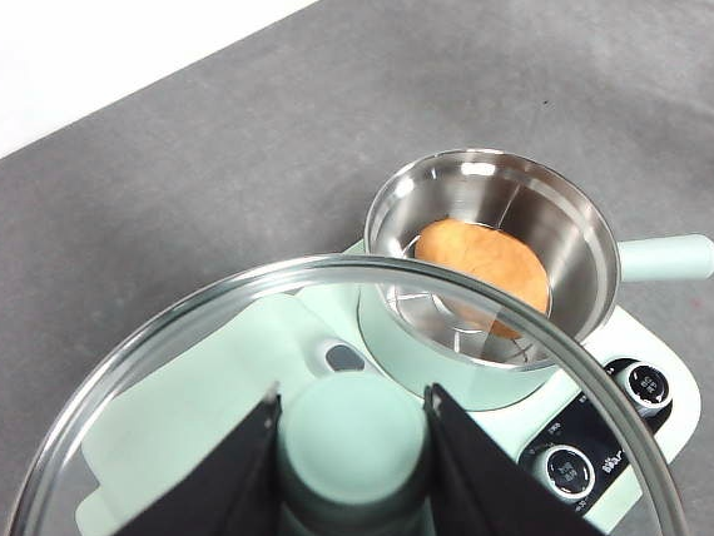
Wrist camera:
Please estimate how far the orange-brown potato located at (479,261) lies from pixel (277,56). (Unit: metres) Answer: about 0.391m
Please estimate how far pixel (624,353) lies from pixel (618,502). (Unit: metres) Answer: about 0.102m
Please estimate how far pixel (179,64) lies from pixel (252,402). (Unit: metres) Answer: about 0.421m
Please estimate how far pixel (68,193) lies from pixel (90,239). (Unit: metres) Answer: about 0.059m
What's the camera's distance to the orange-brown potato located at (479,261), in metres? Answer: about 0.367m
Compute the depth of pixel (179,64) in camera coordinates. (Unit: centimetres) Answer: about 61.8cm
